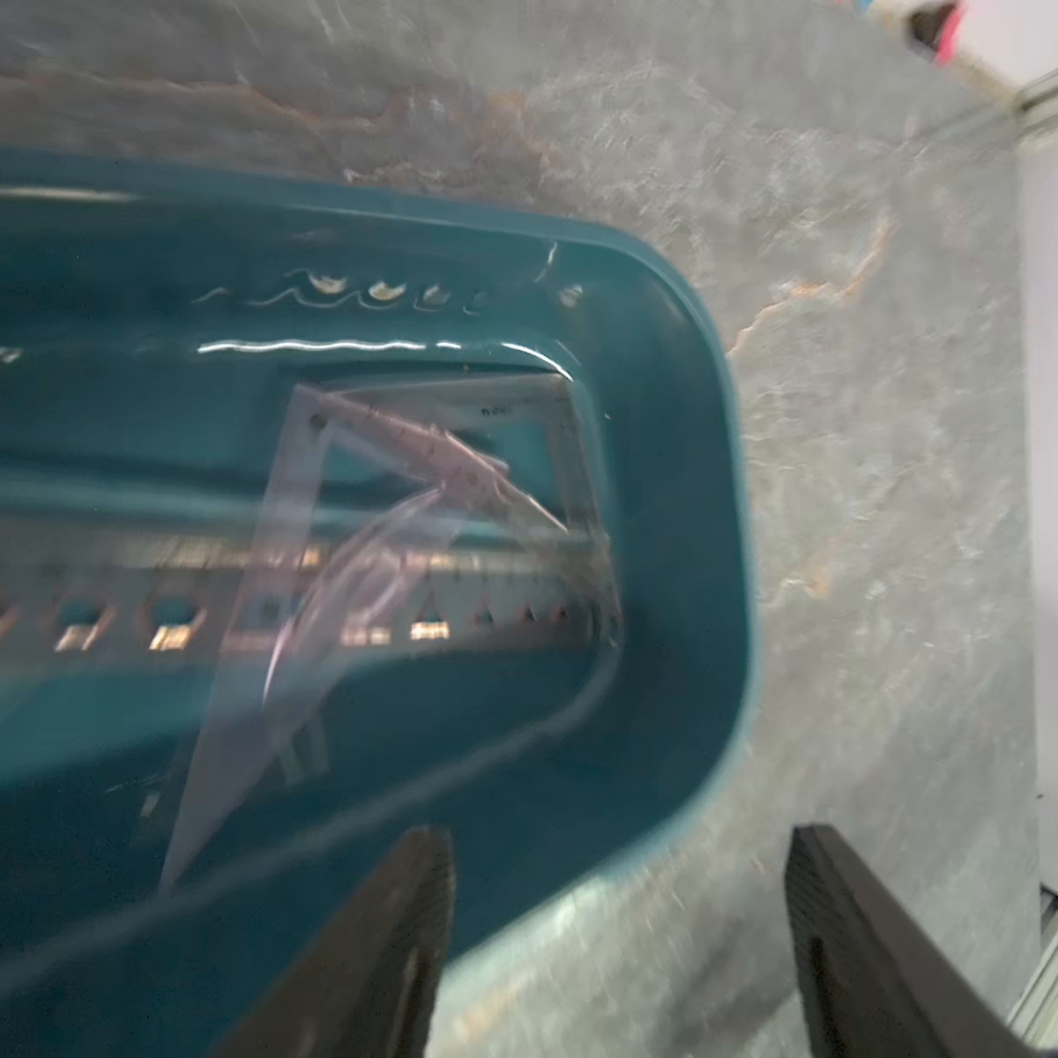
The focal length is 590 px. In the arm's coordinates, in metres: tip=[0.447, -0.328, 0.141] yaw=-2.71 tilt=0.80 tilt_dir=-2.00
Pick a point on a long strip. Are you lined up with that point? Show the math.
Long strip: at (167, 624)
Spot straight below the gripper: (384, 701)
Error right in the image ≈ -0.055 m
Error up in the image ≈ 0.027 m
Image right, in the arm's axes = (cos(yaw), sin(yaw)) = (cos(-2.71), sin(-2.71)) = (-0.908, -0.418)
Image up, in the arm's axes = (-sin(yaw), cos(yaw)) = (0.418, -0.908)
Move = error right * image right + error up * image up = -0.055 * (-0.908, -0.418) + 0.027 * (0.418, -0.908) = (0.061, -0.002) m
New position = tip + move = (0.447, -0.328) + (0.061, -0.002) = (0.508, -0.330) m
Distance to move = sqrt(0.061^2 + (-0.002)^2) = 0.061 m
Lined up (within 0.02 m)? 0.061 >= 0.02, so no
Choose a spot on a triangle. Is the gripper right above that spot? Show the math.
Triangle: at (397, 477)
Spot straight below the gripper: (384, 701)
Error right in the image ≈ 0.002 m
Error up in the image ≈ 0.065 m
Image right, in the arm's axes = (cos(yaw), sin(yaw)) = (cos(-2.71), sin(-2.71)) = (-0.908, -0.418)
Image up, in the arm's axes = (-sin(yaw), cos(yaw)) = (0.418, -0.908)
Move = error right * image right + error up * image up = 0.002 * (-0.908, -0.418) + 0.065 * (0.418, -0.908) = (0.025, -0.060) m
New position = tip + move = (0.447, -0.328) + (0.025, -0.060) = (0.472, -0.388) m
Distance to move = sqrt(0.025^2 + (-0.060)^2) = 0.065 m
Lined up (within 0.02 m)? 0.065 >= 0.02, so no
